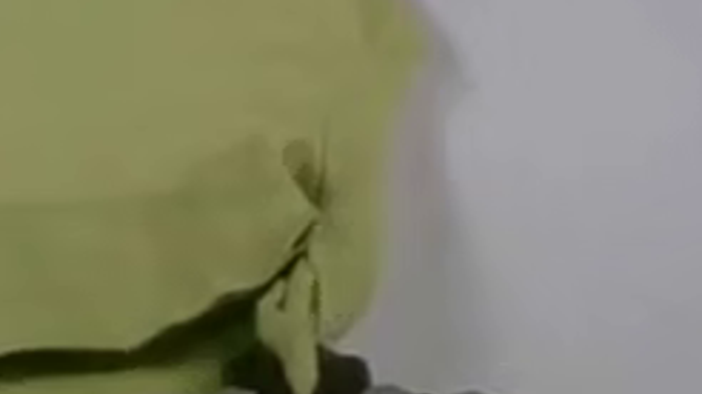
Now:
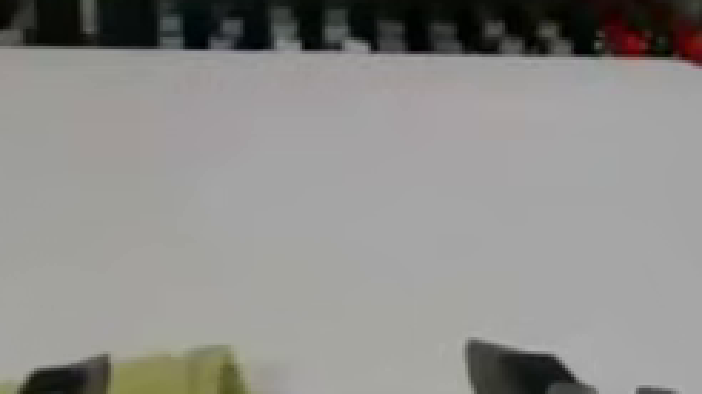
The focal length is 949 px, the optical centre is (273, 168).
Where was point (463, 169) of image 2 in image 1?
out of view
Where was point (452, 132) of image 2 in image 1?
out of view
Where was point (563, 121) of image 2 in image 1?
out of view
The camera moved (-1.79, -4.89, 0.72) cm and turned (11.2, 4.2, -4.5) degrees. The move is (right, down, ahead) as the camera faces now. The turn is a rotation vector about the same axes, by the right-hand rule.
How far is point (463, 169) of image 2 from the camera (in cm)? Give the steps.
Match in image 1: out of view, so can't triangulate
Depth by eye ~ 48.6 cm
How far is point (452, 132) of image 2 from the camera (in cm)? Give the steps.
Match in image 1: out of view, so can't triangulate
Depth by eye ~ 52.1 cm
